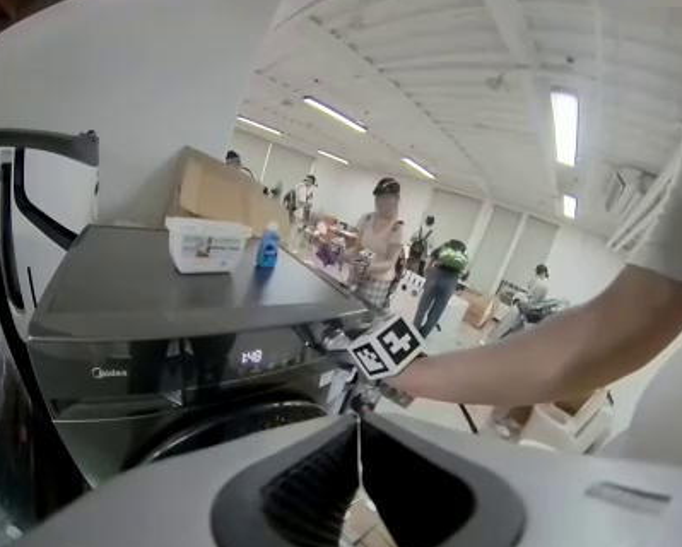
estimated depth of the machine at (192, 351): 0.32 m
the point at (409, 192) farther than the point at (503, 301) by: 0.77 m
range to the point at (178, 151): 1.31 m
